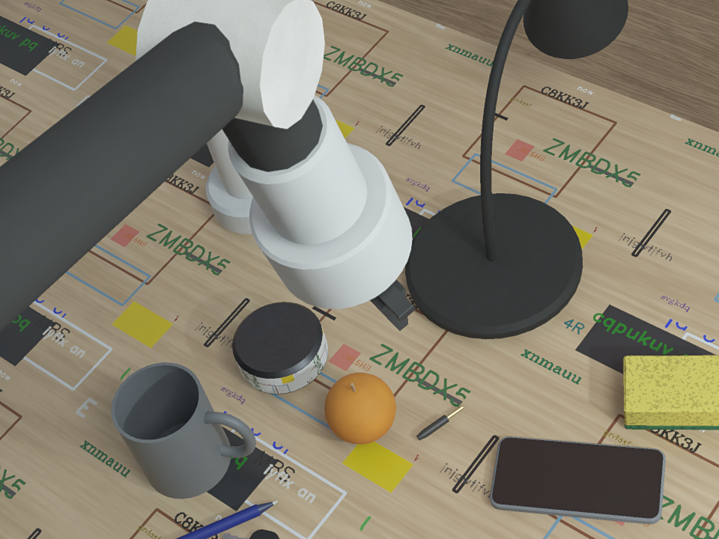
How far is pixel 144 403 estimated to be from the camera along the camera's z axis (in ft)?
4.008

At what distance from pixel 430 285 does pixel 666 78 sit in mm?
1220

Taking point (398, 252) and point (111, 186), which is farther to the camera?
point (398, 252)

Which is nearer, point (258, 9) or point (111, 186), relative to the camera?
point (111, 186)

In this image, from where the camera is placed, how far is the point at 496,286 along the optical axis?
1280 mm

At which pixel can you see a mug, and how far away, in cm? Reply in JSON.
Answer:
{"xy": [164, 412], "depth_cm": 124.6}

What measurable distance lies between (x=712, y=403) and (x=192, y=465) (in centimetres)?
44.1

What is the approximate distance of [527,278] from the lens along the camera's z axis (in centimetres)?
128.0

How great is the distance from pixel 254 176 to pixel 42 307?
28.91 inches

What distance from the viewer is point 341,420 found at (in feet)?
3.894

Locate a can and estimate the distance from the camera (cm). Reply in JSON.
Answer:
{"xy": [280, 347], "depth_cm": 126.0}

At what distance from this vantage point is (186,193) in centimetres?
144.6

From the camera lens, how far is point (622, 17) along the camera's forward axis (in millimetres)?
1281

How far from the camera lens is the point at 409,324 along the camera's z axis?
129.4 centimetres

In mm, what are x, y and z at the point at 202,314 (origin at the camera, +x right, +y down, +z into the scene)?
(-152, 44, 1344)

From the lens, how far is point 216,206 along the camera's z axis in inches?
54.40

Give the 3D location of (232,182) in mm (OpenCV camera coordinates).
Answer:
(-125, -86, 1360)

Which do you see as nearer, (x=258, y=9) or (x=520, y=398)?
(x=258, y=9)

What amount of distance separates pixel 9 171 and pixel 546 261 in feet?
2.691
